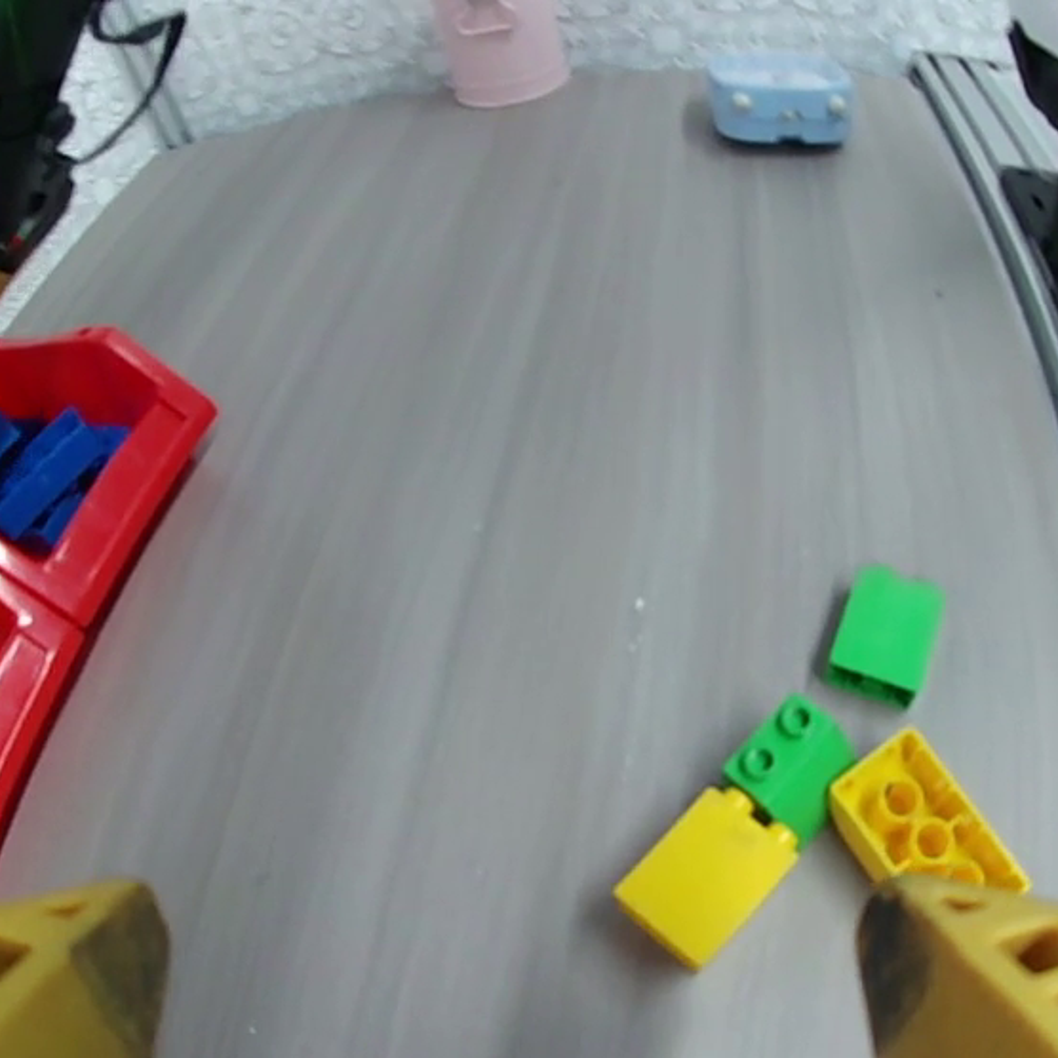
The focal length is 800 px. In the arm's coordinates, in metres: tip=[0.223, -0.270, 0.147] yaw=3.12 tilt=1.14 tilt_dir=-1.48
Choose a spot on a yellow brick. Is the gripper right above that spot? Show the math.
Yellow brick: at (720, 861)
Going straight down, the gripper lands at: (615, 1009)
Gap right in the picture ≈ 0.031 m
Gap up in the picture ≈ 0.035 m
Picture right, in the arm's axes = (cos(yaw), sin(yaw)) = (cos(3.12), sin(3.12)) = (-1.000, 0.022)
Picture up, in the arm's axes = (-sin(yaw), cos(yaw)) = (-0.022, -1.000)
Move = gap right × picture right + gap up × picture up = 0.031 × (-1.000, 0.022) + 0.035 × (-0.022, -1.000) = (-0.032, -0.034) m
Goal = tip + move = (0.223, -0.270) + (-0.032, -0.034) = (0.191, -0.304) m
Distance to move = √((-0.032)² + (-0.034)²) = 0.047 m
Lined up (within 0.02 m)? 0.047 ≥ 0.02, so no
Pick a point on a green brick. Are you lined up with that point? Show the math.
Green brick: at (788, 765)
Going straight down, the gripper lands at: (615, 1009)
Gap right in the picture ≈ 0.054 m
Gap up in the picture ≈ 0.059 m
Picture right, in the arm's axes = (cos(yaw), sin(yaw)) = (cos(3.12), sin(3.12)) = (-1.000, 0.022)
Picture up, in the arm's axes = (-sin(yaw), cos(yaw)) = (-0.022, -1.000)
Move = gap right × picture right + gap up × picture up = 0.054 × (-1.000, 0.022) + 0.059 × (-0.022, -1.000) = (-0.055, -0.058) m
Goal = tip + move = (0.223, -0.270) + (-0.055, -0.058) = (0.168, -0.328) m
Distance to move = √((-0.055)² + (-0.058)²) = 0.080 m
Lined up (within 0.02 m)? 0.080 ≥ 0.02, so no
